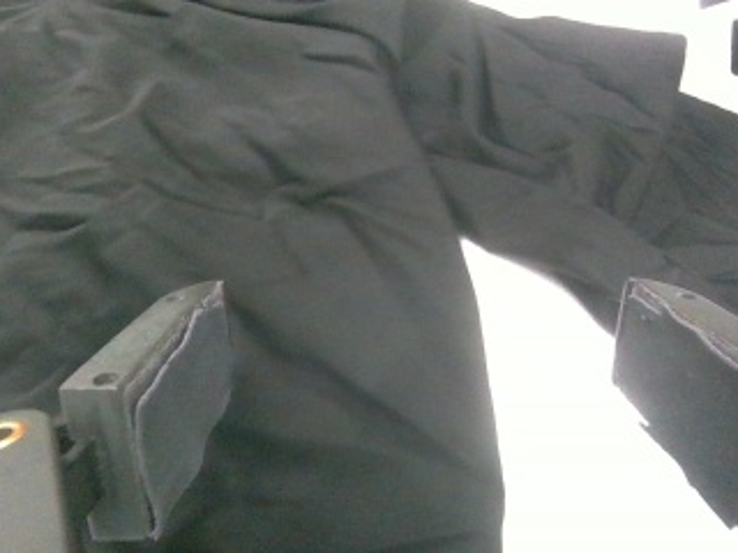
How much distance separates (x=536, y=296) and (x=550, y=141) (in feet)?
0.207

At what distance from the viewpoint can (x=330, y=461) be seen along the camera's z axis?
12.2cm

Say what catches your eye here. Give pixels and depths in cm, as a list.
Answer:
- dark cloth (231, 173): 15.1 cm

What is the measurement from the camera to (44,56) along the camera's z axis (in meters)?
0.175

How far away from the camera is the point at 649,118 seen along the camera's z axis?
20.2cm

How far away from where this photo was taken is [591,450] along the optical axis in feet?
0.484

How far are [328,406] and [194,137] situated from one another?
0.307ft

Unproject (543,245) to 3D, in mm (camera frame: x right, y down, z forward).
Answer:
(62, -11, 178)

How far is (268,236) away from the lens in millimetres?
143

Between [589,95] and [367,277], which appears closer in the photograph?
[367,277]

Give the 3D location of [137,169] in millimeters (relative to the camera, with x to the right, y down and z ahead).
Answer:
(-69, -32, 150)

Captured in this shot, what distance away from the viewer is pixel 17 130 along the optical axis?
0.159m

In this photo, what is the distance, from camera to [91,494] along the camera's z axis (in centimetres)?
6.3

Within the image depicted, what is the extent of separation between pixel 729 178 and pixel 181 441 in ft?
0.743

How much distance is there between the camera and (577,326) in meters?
0.171

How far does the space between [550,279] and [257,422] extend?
113 mm

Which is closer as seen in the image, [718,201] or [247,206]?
[247,206]

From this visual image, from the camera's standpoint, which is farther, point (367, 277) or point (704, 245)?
point (704, 245)
